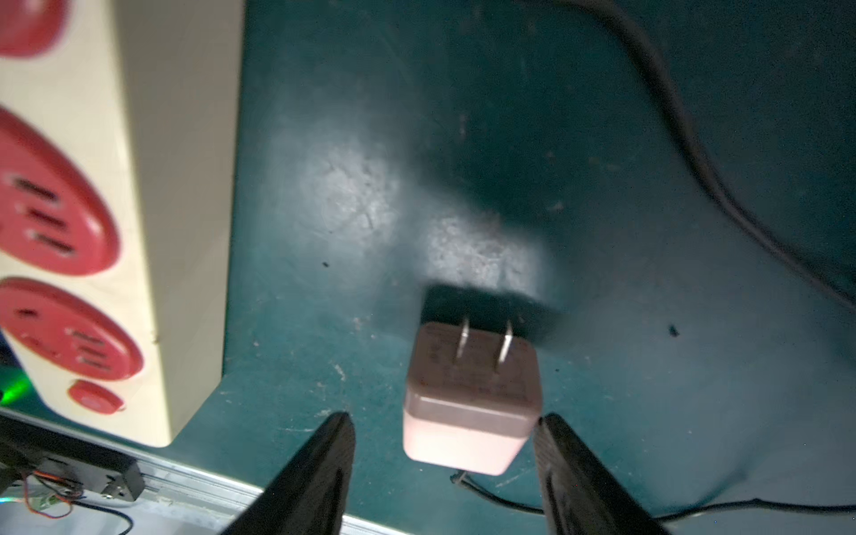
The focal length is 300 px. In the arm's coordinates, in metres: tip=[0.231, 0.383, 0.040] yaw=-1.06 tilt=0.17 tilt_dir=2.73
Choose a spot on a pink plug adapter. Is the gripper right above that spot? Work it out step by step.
Pink plug adapter: pixel (470, 397)
Going straight down, the gripper lands at: (440, 432)
Offset right in the picture ≈ 0.008 m
Offset up in the picture ≈ 0.017 m
Picture right, in the arm's axes = (cos(yaw), sin(yaw)) = (cos(-1.06), sin(-1.06)) = (0.489, -0.872)
Picture up, in the arm's axes = (-sin(yaw), cos(yaw)) = (0.872, 0.489)
Move = offset right × picture right + offset up × picture up = 0.008 × (0.489, -0.872) + 0.017 × (0.872, 0.489) = (0.019, 0.001) m
Target = tip + move = (0.231, 0.383) + (0.019, 0.001) = (0.250, 0.384) m
Length of the move = √(0.019² + 0.001²) = 0.019 m
Lined up (within 0.02 m)? 0.019 < 0.02, so yes
